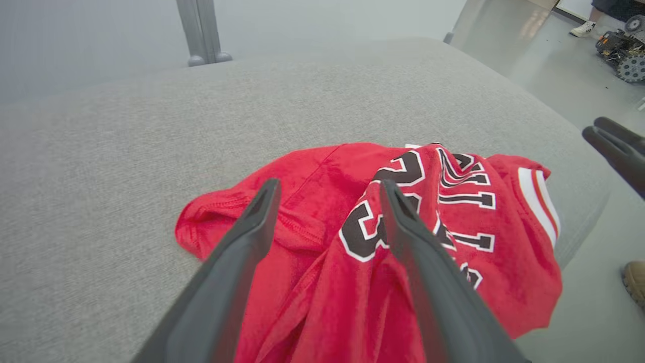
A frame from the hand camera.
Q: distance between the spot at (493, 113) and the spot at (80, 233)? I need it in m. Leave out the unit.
0.541
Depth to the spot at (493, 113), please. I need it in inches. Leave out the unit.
15.7
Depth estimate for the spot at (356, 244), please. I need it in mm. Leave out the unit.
174
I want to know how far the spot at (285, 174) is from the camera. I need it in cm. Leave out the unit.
23.0
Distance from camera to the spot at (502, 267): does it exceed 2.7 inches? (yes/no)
Yes
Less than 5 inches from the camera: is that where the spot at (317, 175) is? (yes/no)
No
